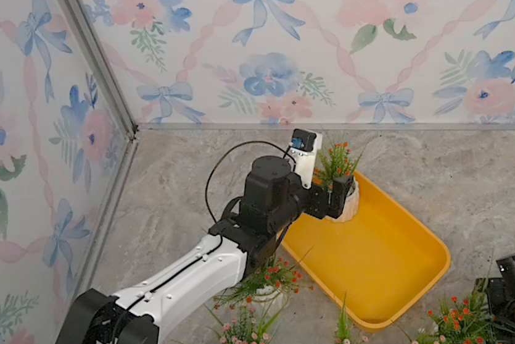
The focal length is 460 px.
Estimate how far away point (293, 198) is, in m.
0.73
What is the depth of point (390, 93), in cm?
119.3
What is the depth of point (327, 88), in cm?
117.5
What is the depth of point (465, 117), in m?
1.25
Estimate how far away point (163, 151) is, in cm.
118.4
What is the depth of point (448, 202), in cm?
108.1
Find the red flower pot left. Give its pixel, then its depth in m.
(265, 292), 0.875 m
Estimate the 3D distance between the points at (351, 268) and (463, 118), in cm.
54.8
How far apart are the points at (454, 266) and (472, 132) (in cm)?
41.0
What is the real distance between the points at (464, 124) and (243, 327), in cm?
82.0
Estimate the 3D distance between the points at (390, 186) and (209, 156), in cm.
45.9
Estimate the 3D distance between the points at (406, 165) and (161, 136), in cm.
64.2
